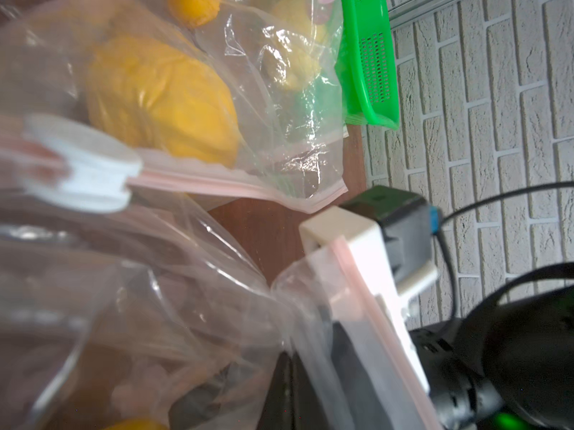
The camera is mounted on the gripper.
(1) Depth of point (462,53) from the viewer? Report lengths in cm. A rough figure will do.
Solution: I'd say 55cm.
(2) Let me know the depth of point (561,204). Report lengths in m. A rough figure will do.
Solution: Point (561,204) sits about 0.48m away.
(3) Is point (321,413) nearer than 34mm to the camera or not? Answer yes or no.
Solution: No.
